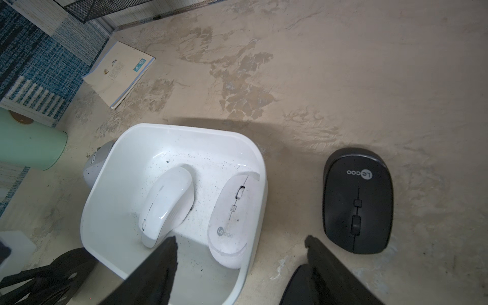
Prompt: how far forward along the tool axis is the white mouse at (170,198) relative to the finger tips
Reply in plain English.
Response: About 12.4 centimetres.

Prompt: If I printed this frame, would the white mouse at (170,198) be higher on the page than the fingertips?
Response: Yes.

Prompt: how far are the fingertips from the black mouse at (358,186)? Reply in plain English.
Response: Roughly 13.4 centimetres.

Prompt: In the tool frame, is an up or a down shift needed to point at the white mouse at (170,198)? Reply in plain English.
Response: It's down in the gripper's frame.

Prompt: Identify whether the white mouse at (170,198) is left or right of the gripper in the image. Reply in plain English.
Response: Left!

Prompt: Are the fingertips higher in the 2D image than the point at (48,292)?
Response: Yes.

